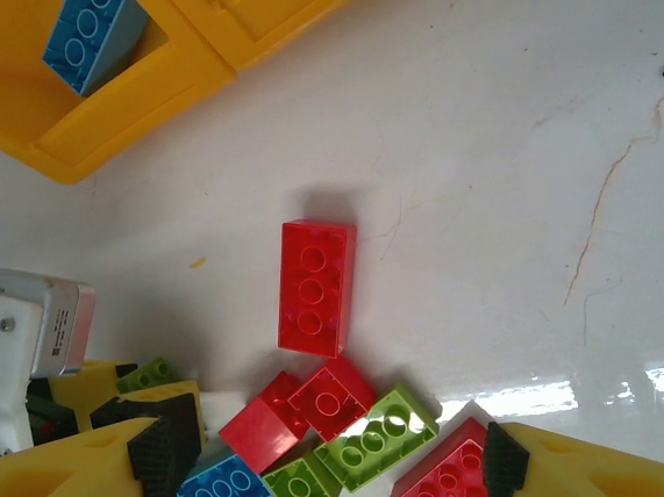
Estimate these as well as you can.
> Is the red lego at <318, 258> aligned with the gripper to within 3 cm, going by the line the gripper points along?
a. Yes b. No
a
> Should the gripper translate right or left in the image frame to decrease separation from the blue brick at <95, 35>?
a. left b. right
a
> Which way does the blue brick at <95, 35> have to go in the picture to reach the red lego at <318, 258>? Up or down?
a. up b. down
b
